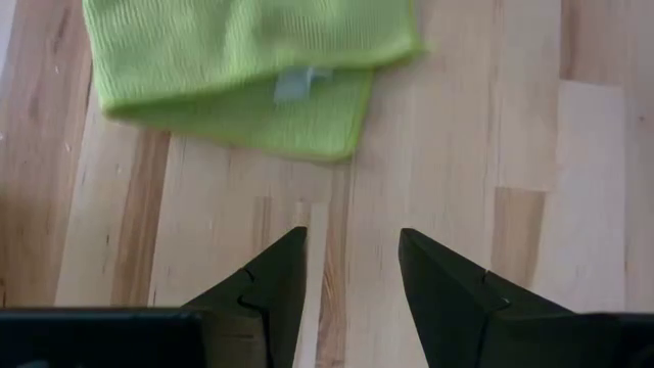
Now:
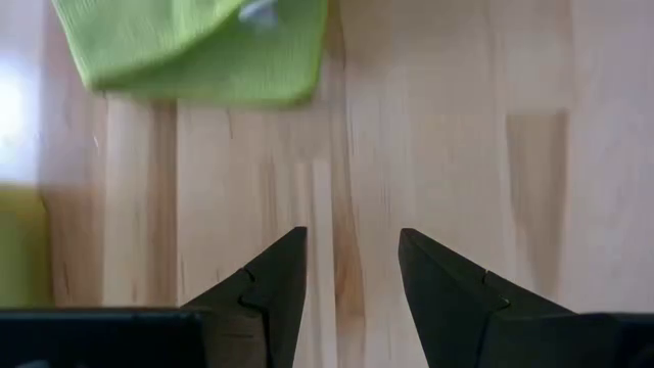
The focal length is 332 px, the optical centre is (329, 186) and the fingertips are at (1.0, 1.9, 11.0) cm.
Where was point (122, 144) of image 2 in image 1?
[99, 162]
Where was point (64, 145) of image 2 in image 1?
[27, 151]
